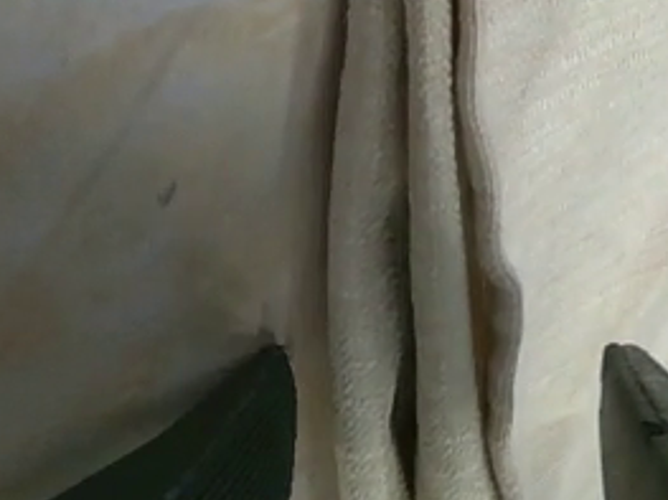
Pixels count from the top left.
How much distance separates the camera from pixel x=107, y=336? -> 12.0 cm
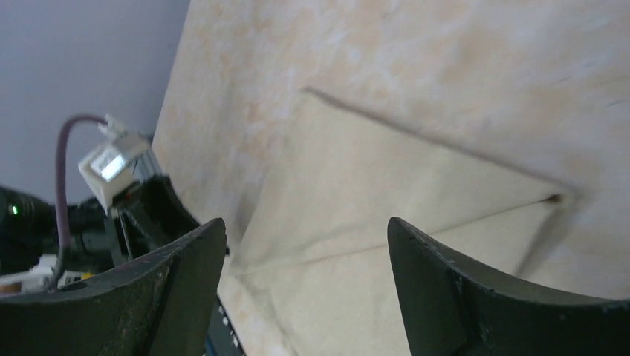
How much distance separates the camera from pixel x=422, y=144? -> 23.8 cm
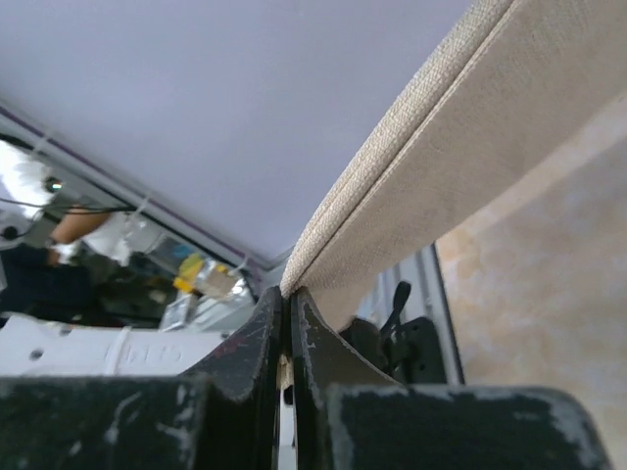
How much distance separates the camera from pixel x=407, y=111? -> 11.5 cm
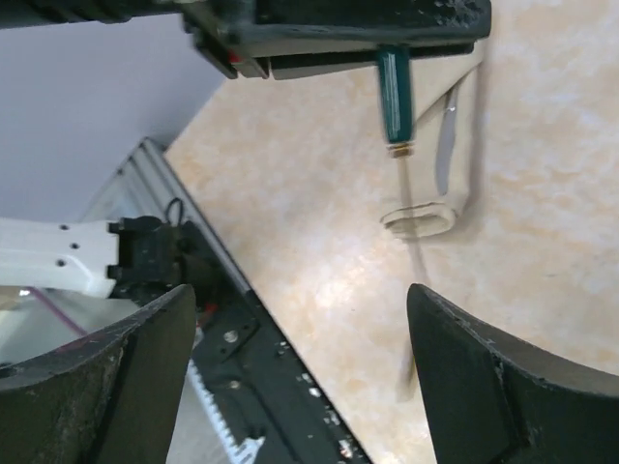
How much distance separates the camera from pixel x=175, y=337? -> 12.3 cm
